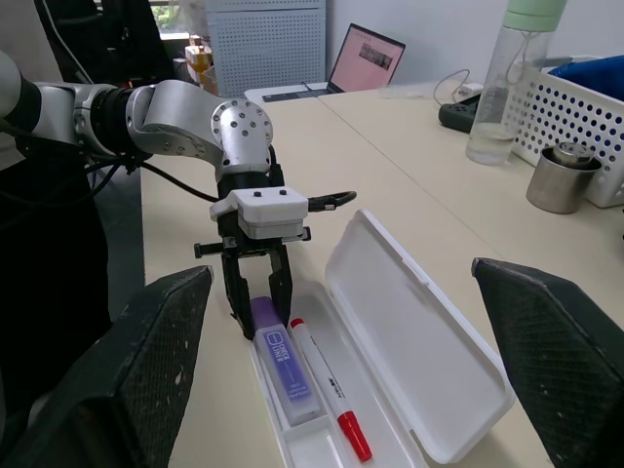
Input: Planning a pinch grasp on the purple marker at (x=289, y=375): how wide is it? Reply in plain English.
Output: Edge to edge, the purple marker at (x=289, y=375) spans 2.6 cm.
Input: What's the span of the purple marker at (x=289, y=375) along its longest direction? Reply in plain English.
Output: Taking its longest dimension, the purple marker at (x=289, y=375) measures about 11.5 cm.
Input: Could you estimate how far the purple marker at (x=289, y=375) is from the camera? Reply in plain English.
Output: Relative to the camera, the purple marker at (x=289, y=375) sits at a depth of 30.2 cm.
